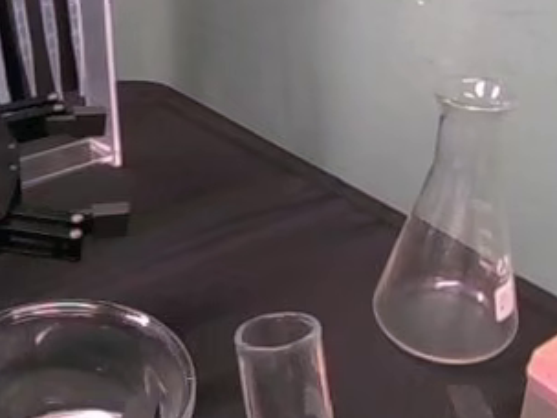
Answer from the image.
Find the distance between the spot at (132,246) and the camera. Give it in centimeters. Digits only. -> 53
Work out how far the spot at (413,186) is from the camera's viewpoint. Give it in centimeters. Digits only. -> 98
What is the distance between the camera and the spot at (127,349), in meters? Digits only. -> 0.27
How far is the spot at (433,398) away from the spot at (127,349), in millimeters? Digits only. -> 201
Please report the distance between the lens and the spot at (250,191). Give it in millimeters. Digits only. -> 610
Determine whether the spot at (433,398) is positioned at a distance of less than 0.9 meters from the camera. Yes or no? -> Yes
